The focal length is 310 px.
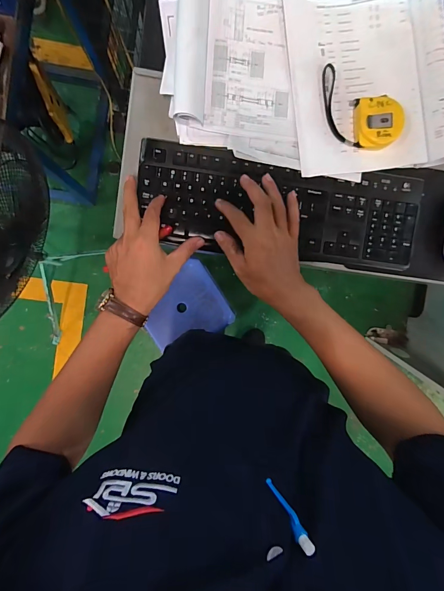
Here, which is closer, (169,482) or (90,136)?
(169,482)

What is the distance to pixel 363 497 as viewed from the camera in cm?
23.1

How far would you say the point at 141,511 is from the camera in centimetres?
22.2

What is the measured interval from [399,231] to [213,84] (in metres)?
0.37

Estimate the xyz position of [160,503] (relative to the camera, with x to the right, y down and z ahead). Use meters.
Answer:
(-0.045, 0.151, 0.227)

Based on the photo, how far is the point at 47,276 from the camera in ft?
4.13

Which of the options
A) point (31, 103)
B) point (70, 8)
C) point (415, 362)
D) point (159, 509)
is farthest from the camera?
point (415, 362)

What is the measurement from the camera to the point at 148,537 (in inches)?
8.24

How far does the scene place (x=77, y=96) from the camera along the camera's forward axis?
1.53 metres

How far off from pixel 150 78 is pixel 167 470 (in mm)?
529

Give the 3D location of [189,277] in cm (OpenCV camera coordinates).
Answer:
(-10.4, -5.8, 101.6)

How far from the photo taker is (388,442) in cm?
39.6

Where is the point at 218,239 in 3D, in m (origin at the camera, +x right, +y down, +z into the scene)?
(-0.004, -0.082, 0.455)

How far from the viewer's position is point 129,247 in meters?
0.42

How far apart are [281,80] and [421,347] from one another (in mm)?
1477

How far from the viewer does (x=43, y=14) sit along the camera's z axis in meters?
1.54

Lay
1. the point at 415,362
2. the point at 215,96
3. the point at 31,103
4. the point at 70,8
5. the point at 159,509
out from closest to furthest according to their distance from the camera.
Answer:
the point at 159,509 < the point at 215,96 < the point at 70,8 < the point at 31,103 < the point at 415,362

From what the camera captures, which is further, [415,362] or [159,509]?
[415,362]

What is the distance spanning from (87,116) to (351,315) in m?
1.66

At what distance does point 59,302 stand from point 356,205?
58.28 inches

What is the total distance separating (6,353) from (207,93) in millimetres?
1660

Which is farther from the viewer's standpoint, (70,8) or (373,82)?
(70,8)

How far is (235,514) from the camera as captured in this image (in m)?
0.22
